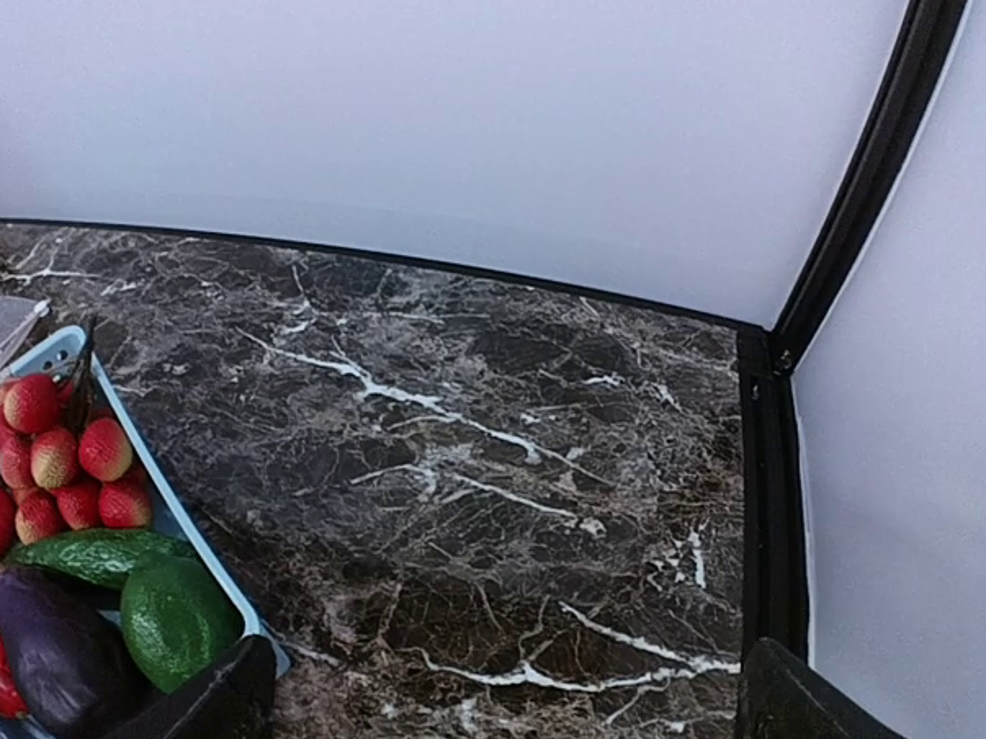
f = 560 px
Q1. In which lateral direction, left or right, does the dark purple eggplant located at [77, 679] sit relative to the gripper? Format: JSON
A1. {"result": "left"}

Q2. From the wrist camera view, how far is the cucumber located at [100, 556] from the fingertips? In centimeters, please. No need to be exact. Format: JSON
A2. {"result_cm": 30}

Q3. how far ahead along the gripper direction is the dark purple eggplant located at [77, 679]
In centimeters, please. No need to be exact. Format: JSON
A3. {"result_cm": 5}

